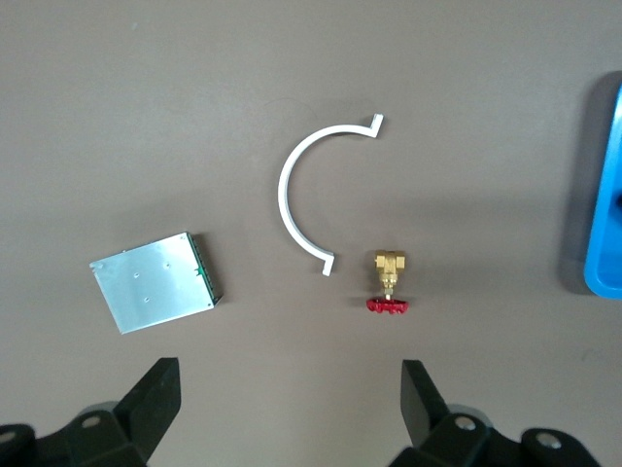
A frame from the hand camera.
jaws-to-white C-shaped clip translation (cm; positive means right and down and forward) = (3, -1, 29)
